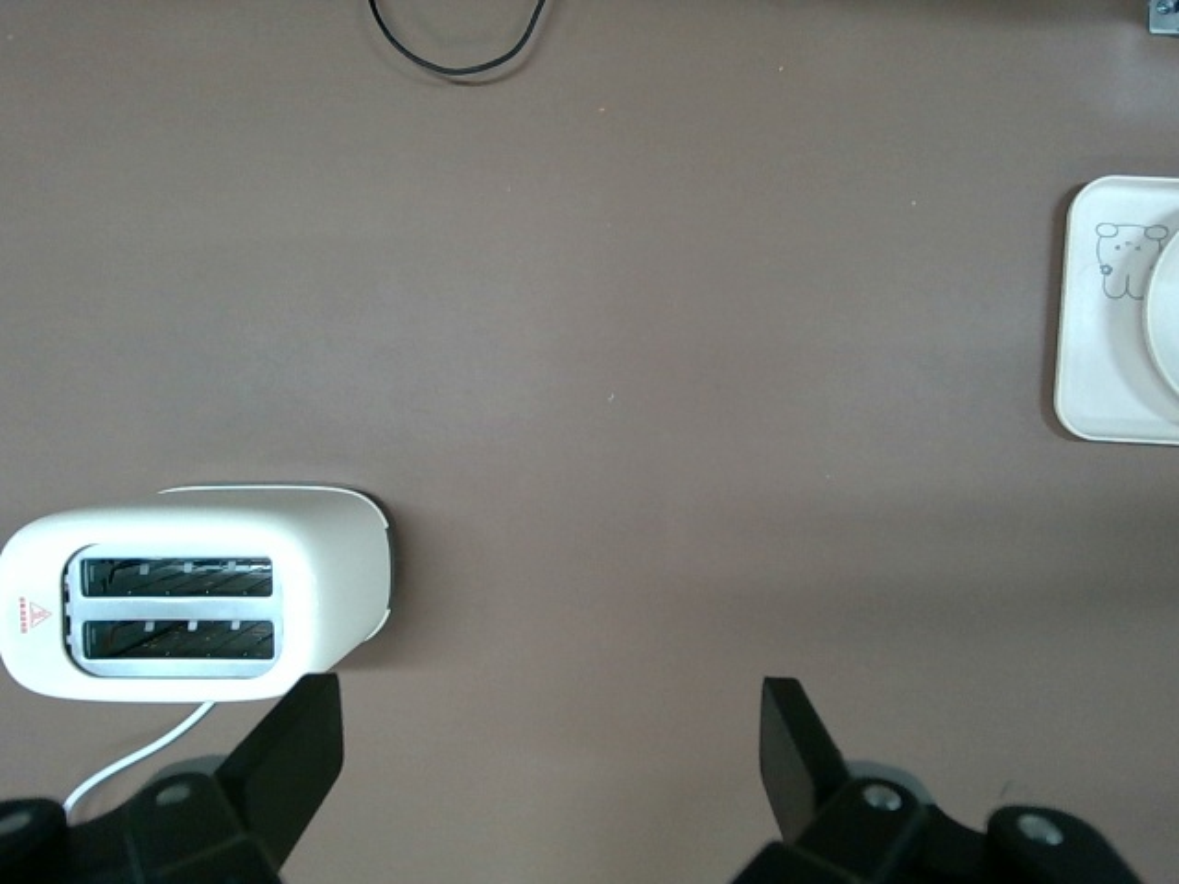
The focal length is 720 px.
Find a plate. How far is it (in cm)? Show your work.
Location: (1115, 396)
Endpoints: (1117, 177), (1117, 441)
Apparent size = 441 - 177 = 264 px
Actual size ≈ 22.2 cm
Distance = focal length * actual size / apparent size = 720 * 22.2 / 264 = 60.5 cm
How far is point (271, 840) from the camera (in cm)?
12.0
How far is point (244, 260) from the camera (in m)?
0.613
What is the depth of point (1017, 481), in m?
0.606
